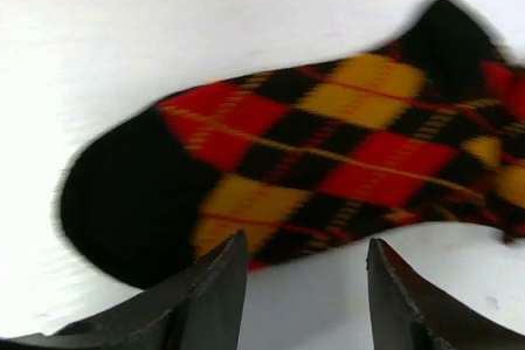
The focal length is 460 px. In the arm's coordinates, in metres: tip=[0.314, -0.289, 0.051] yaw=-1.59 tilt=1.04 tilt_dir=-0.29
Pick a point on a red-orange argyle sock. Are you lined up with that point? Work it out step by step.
Red-orange argyle sock: at (310, 157)
Where the gripper would land if lowered vertically: (272, 244)
Error right in the picture ≈ 0.013 m
Error up in the picture ≈ 0.035 m
Picture right, in the arm's axes = (cos(yaw), sin(yaw)) = (cos(-1.59), sin(-1.59)) = (-0.019, -1.000)
Picture up, in the arm's axes = (-sin(yaw), cos(yaw)) = (1.000, -0.019)
Move = error right × picture right + error up × picture up = 0.013 × (-0.019, -1.000) + 0.035 × (1.000, -0.019) = (0.035, -0.014) m
Target = tip + move = (0.314, -0.289) + (0.035, -0.014) = (0.349, -0.303) m
Length of the move = √(0.035² + (-0.014)²) = 0.038 m
Lined up (within 0.02 m)? 0.038 ≥ 0.02, so no
